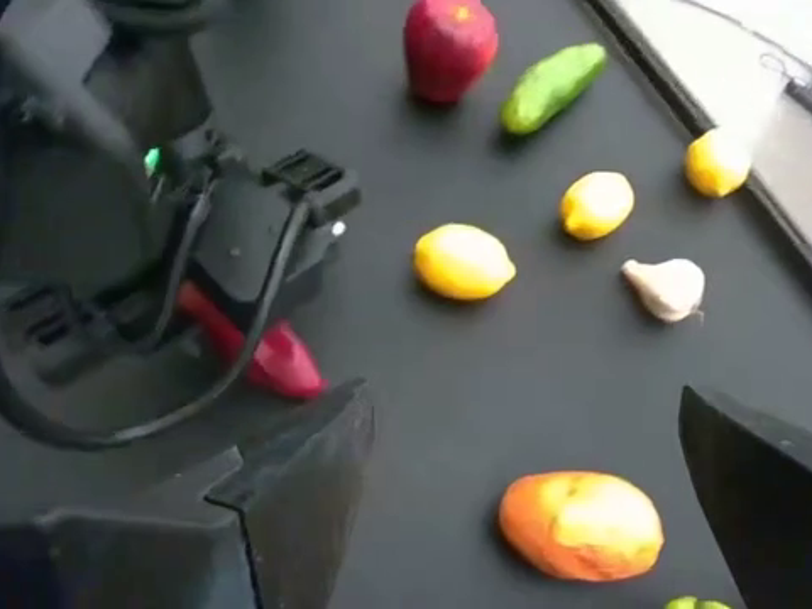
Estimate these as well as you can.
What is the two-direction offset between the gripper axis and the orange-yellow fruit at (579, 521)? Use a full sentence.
The sideways and vertical offset from the gripper's axis to the orange-yellow fruit at (579, 521) is 0.040 m right and 0.154 m down.
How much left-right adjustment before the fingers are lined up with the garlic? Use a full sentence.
Taken left-right from the claw, the garlic is located 0.133 m right.
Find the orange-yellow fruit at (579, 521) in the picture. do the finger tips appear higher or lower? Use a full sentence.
In the picture, the finger tips appear higher than the orange-yellow fruit at (579, 521).
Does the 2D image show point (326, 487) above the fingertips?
No.
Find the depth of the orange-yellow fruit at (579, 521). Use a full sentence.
The z-distance from the camera to the orange-yellow fruit at (579, 521) is 0.292 m.
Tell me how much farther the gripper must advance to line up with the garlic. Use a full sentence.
Counting only the direction the gripper points, the garlic is ahead of the jaw tips by 0.309 m.
